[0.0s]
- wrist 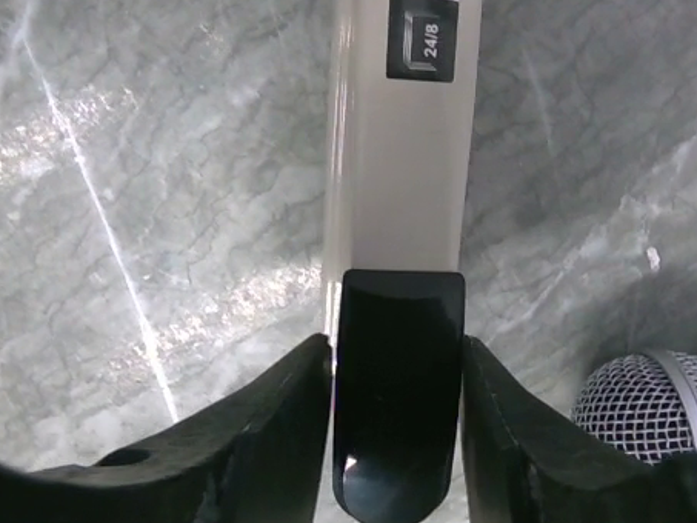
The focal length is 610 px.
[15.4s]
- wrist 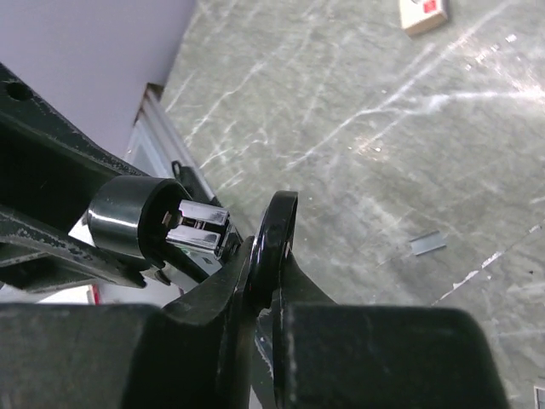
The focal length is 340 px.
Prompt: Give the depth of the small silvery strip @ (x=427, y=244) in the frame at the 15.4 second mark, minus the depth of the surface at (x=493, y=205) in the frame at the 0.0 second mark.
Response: 4.0 in

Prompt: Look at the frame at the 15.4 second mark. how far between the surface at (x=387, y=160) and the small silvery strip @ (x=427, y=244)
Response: 3.1 in

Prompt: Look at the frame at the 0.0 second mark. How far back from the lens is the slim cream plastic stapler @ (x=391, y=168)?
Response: 4.6 in

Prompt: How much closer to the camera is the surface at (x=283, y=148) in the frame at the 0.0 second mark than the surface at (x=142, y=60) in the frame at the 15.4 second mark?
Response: 15.5 in

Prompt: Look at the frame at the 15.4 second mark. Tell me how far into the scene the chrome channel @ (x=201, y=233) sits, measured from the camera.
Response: 4.0 in

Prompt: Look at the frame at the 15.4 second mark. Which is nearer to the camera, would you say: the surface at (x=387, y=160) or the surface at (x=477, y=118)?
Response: the surface at (x=477, y=118)

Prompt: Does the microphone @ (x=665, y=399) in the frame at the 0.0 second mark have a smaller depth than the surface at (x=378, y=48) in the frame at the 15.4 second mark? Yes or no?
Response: yes

